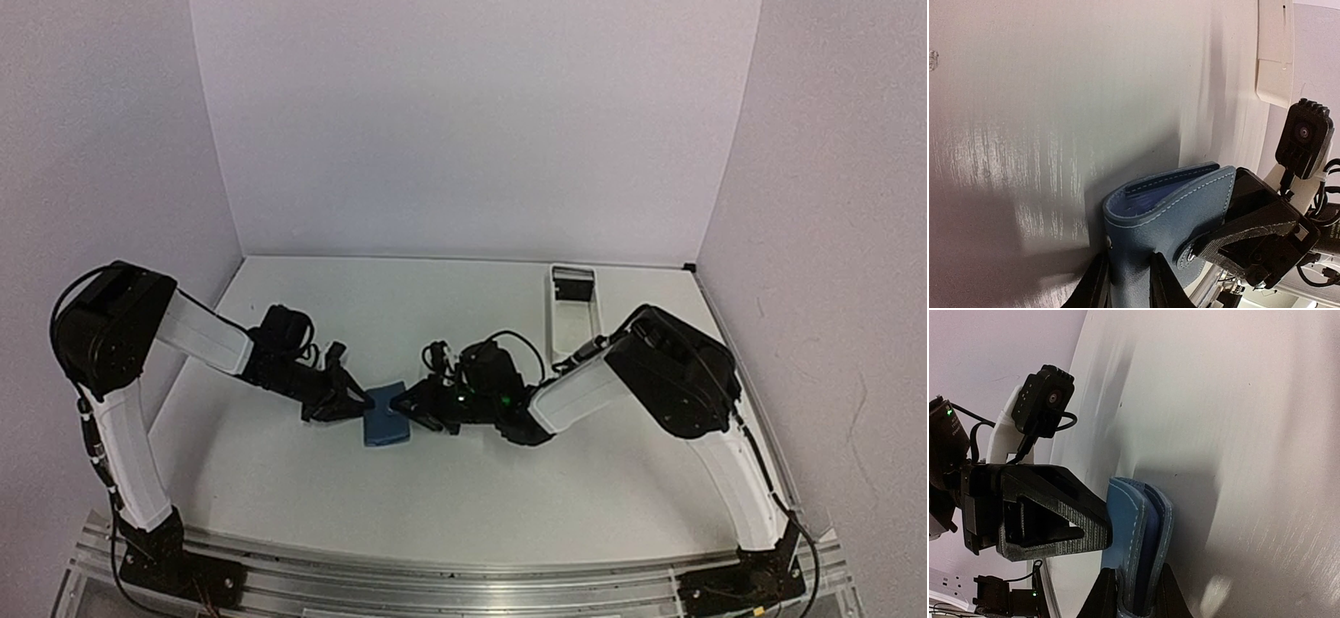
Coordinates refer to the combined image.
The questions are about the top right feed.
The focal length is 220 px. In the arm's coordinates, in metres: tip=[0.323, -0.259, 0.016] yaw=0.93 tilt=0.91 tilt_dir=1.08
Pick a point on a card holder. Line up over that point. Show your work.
Card holder: at (1167, 211)
Where the gripper would land: (1127, 263)
Gap right in the picture: about 0.008 m
Gap up in the picture: about 0.031 m
Picture right, in the arm's axes = (cos(yaw), sin(yaw)) = (cos(0.93), sin(0.93)) = (0.598, 0.802)
Picture up, in the arm's axes = (-sin(yaw), cos(yaw)) = (-0.802, 0.598)
Move = gap right * picture right + gap up * picture up = 0.008 * (0.598, 0.802) + 0.031 * (-0.802, 0.598) = (-0.020, 0.025) m
New position = tip + move = (0.323, -0.259) + (-0.020, 0.025) = (0.303, -0.234) m
Distance to move = sqrt((-0.020)^2 + 0.025^2) = 0.032 m
Lined up before the move (within 0.02 m)? 0.032 >= 0.02, so no
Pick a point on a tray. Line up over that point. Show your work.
Tray: at (1275, 58)
Where the gripper would land: (1127, 263)
Gap right in the picture: about 0.331 m
Gap up in the picture: about 0.133 m
Picture right, in the arm's axes = (cos(yaw), sin(yaw)) = (cos(0.93), sin(0.93)) = (0.598, 0.802)
Picture up, in the arm's axes = (-sin(yaw), cos(yaw)) = (-0.802, 0.598)
Move = gap right * picture right + gap up * picture up = 0.331 * (0.598, 0.802) + 0.133 * (-0.802, 0.598) = (0.091, 0.345) m
New position = tip + move = (0.323, -0.259) + (0.091, 0.345) = (0.414, 0.086) m
Distance to move = sqrt(0.091^2 + 0.345^2) = 0.357 m
Lined up before the move (within 0.02 m)? 0.357 >= 0.02, so no
